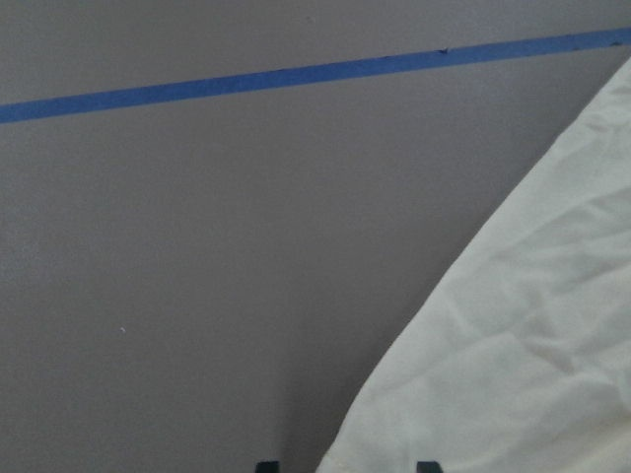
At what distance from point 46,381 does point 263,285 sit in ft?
0.29

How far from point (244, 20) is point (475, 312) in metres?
0.17

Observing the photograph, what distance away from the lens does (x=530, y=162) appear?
203mm

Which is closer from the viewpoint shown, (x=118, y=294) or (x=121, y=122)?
(x=118, y=294)

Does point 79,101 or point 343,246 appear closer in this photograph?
point 343,246

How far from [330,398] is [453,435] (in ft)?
0.15

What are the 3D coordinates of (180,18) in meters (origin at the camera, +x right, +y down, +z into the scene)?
(-0.067, -0.110, 0.227)

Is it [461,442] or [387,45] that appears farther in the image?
[387,45]

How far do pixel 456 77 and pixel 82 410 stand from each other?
0.695ft

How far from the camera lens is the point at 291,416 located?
0.17 m

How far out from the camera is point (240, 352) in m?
0.17

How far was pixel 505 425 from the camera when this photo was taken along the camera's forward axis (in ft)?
0.53

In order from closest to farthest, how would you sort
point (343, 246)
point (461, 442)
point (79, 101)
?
point (461, 442) < point (343, 246) < point (79, 101)

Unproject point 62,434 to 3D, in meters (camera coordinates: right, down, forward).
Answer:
(-0.091, 0.070, 0.163)

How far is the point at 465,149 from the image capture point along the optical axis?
204 millimetres

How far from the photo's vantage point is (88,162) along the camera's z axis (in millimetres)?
199

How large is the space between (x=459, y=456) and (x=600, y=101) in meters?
0.17

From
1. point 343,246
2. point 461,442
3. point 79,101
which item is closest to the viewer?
point 461,442

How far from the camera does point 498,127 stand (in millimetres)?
208

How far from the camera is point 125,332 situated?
176 mm

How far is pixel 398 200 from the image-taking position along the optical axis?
0.641 feet

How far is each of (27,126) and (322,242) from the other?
143 millimetres

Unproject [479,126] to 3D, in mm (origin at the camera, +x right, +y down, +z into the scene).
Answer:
(74, -51, 208)
